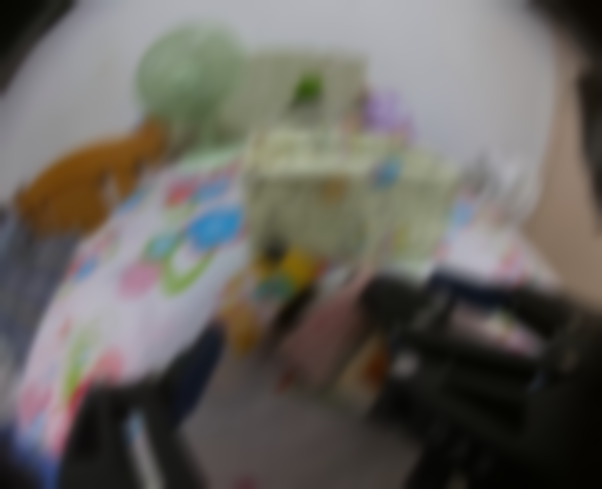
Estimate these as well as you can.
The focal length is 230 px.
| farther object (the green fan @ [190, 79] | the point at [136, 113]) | the point at [136, 113] |
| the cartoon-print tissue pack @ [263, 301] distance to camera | 13.5 cm |
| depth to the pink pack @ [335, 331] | 13.9 cm |
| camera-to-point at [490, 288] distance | 9.9 cm |
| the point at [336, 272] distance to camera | 18.6 cm |
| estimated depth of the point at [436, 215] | 19.5 cm |
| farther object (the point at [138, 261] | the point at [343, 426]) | the point at [138, 261] |
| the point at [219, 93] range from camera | 32.4 cm |
